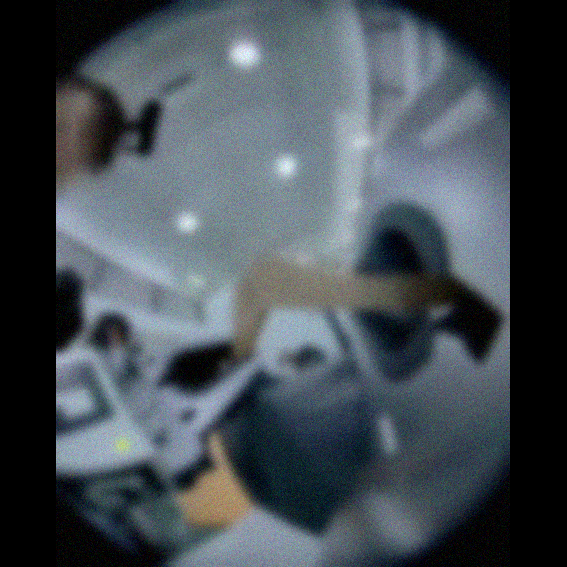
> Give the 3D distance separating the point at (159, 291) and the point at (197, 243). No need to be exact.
Roughly 2.2 m.
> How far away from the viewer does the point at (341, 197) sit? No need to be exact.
Roughly 4.7 m.
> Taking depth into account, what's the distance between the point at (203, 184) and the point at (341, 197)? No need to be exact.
Roughly 5.2 m.
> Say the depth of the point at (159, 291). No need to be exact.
Roughly 3.1 m.
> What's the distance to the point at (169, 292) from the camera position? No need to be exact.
Roughly 3.5 m.
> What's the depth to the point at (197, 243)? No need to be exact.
Roughly 4.3 m.
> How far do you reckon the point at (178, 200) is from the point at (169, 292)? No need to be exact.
Roughly 2.9 m.
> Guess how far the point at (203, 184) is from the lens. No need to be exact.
Roughly 3.2 m.
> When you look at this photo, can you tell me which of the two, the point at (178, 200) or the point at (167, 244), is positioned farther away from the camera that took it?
The point at (167, 244).
